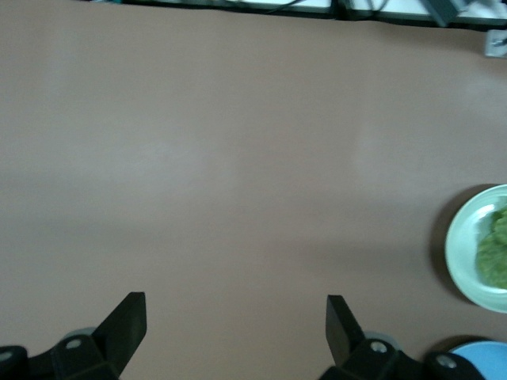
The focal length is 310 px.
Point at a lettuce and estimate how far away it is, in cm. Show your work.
Pixel: (495, 253)
Edge pixels: (491, 215), (491, 285)
Apparent size = 285 - 215 = 70 px
True size ~ 10.9 cm
Distance = focal length * true size / apparent size = 310 * 10.9 / 70 = 48.3 cm
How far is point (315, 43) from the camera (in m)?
0.486
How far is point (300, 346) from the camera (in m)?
0.501
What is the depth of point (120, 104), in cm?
49.8
